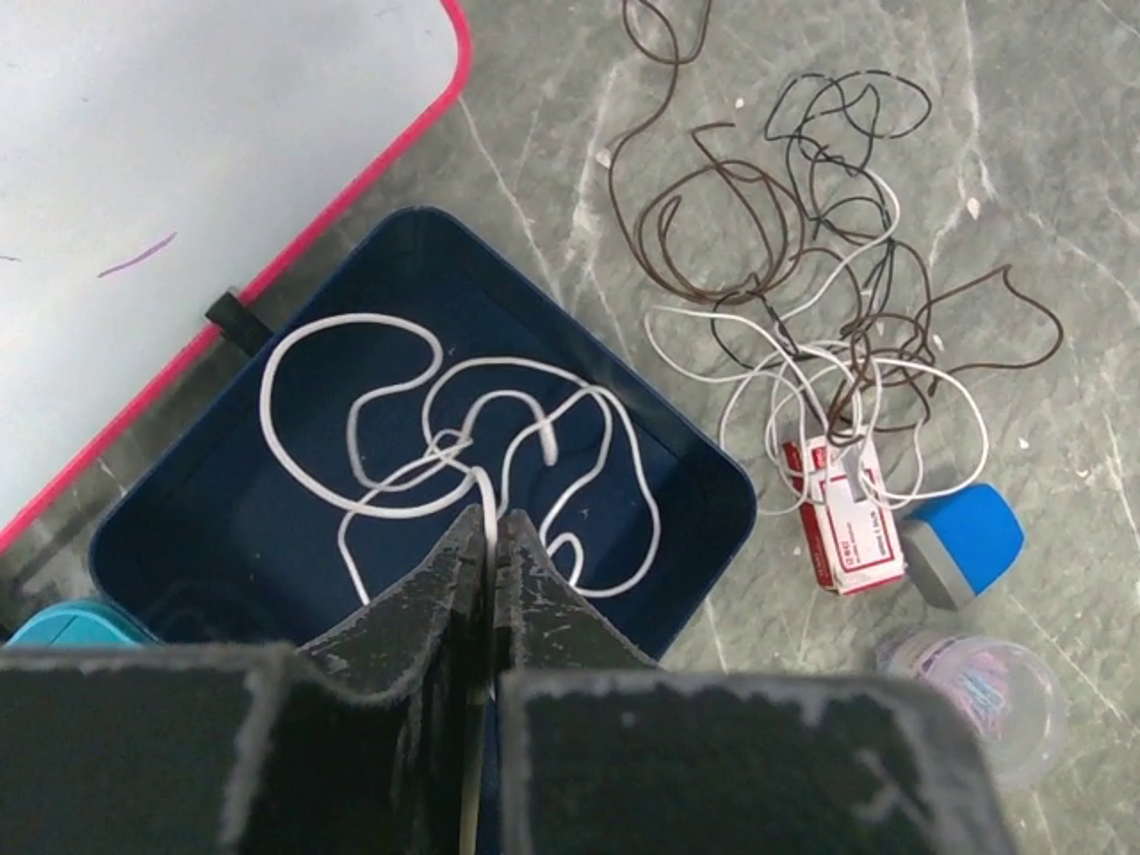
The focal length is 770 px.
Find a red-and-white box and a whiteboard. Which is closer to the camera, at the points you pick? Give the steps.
Red-and-white box: at (848, 524), depth ≈ 34.6 cm
Whiteboard: at (61, 161), depth ≈ 24.5 cm
Depths: 24.5 < 34.6
Closer: whiteboard
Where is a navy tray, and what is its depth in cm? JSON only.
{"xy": [212, 551], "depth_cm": 31.6}
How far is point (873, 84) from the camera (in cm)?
39.0
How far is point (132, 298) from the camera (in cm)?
27.3
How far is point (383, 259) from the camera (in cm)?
31.4
